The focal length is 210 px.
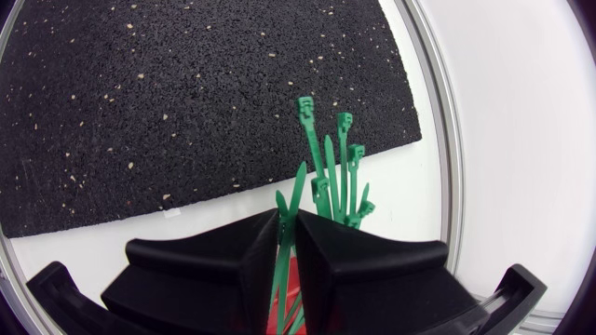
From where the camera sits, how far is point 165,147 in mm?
141

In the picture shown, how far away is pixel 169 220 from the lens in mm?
150

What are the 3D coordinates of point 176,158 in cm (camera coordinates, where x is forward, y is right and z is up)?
(14.4, -8.5, -0.1)

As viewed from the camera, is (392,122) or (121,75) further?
(392,122)

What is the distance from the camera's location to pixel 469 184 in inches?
11.28

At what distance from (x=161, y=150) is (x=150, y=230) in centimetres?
7.0

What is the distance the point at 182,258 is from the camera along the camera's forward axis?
37 mm

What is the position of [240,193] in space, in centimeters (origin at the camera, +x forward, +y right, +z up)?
(17.4, -4.1, -3.0)

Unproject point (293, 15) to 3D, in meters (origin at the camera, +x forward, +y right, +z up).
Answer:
(0.185, 0.005, 0.148)

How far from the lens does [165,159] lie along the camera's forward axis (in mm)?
141

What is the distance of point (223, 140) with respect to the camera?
15.9cm

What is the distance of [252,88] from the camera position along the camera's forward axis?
168mm

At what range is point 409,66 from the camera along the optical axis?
0.28m

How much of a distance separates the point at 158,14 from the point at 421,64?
387 millimetres

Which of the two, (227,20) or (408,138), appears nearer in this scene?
(227,20)

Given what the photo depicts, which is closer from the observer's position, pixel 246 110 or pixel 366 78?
pixel 246 110

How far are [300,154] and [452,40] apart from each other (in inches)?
14.10

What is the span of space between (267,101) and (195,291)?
6.20 inches

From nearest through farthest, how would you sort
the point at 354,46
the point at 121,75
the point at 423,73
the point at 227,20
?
the point at 121,75 < the point at 227,20 < the point at 354,46 < the point at 423,73

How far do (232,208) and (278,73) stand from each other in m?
0.12

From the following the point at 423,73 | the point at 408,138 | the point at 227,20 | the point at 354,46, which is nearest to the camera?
the point at 227,20

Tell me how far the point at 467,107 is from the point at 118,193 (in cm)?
48.5

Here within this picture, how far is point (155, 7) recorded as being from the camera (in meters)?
0.13
